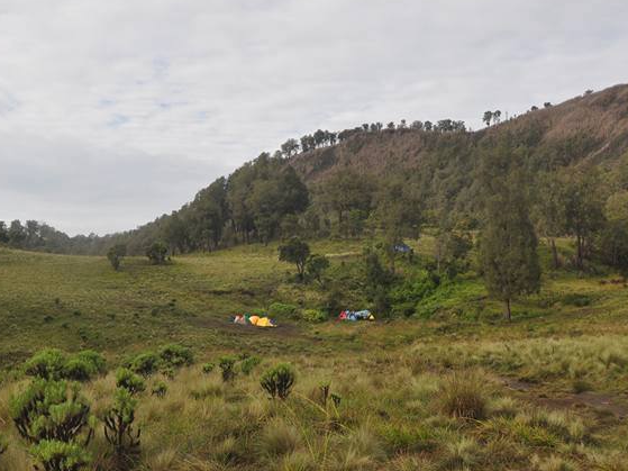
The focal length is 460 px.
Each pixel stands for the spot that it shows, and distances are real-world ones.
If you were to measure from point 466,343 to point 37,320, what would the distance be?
3062cm

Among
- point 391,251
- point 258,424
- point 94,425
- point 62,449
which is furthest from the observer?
point 391,251

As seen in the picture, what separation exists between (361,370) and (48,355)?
9465 millimetres

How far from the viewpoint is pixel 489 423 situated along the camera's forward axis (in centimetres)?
827

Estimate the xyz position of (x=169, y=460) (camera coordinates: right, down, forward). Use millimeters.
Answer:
(-1801, 2765, 5501)

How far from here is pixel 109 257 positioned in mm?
65951

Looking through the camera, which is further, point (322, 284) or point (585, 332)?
point (322, 284)

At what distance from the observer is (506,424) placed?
8.20 metres

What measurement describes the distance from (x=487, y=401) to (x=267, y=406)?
168 inches

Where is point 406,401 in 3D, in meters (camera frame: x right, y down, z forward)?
(1.79, 3.43, 9.99)

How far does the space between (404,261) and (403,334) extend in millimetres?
27582

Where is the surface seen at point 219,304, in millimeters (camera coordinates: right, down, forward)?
(-10457, 7508, 48880)

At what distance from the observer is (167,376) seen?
14.1 m

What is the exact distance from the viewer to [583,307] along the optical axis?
39852 mm

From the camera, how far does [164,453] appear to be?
5592 mm

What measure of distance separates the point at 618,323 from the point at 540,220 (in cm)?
3594

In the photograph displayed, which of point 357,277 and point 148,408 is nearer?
point 148,408

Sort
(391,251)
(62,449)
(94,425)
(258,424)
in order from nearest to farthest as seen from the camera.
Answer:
(62,449), (94,425), (258,424), (391,251)

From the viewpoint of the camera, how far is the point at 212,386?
1072 centimetres

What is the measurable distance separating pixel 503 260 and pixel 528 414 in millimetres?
32920

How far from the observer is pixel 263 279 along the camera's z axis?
2418 inches

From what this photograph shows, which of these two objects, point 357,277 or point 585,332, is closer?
point 585,332

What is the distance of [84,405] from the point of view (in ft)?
17.1
